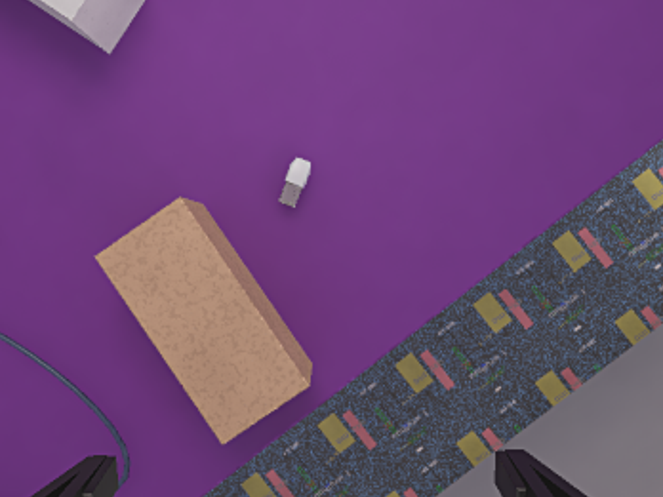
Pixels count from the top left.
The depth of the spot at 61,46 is 17.7 inches.
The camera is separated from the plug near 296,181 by 17.2 inches.
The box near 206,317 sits 14.9 inches from the camera.
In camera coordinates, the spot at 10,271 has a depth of 17.7 inches.
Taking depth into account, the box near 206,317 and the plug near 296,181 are 4.6 inches apart.
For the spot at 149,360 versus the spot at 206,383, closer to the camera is the spot at 206,383.
